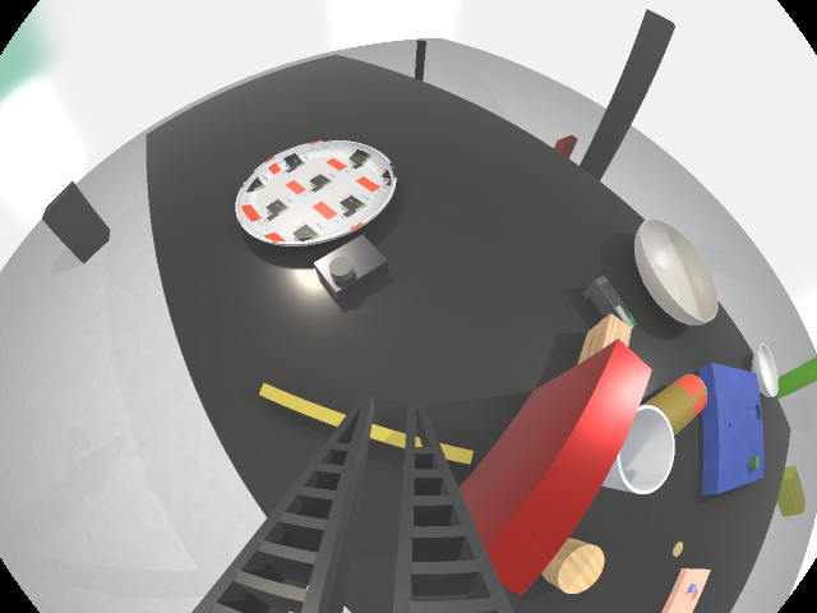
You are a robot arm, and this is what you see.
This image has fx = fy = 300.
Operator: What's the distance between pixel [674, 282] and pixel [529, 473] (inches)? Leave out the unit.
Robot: 18
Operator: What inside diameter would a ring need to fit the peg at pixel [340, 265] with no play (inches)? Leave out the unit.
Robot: 1
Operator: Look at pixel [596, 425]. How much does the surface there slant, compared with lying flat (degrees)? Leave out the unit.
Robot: 0
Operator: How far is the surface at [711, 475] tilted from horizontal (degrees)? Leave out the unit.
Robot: 89
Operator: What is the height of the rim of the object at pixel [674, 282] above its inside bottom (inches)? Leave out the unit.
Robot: 2
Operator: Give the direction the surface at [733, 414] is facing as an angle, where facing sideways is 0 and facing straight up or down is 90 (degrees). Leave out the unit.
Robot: 90
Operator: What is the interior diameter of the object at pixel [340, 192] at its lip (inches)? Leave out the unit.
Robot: 9
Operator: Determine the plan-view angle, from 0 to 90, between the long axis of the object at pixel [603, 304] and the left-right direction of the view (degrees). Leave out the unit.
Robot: 65
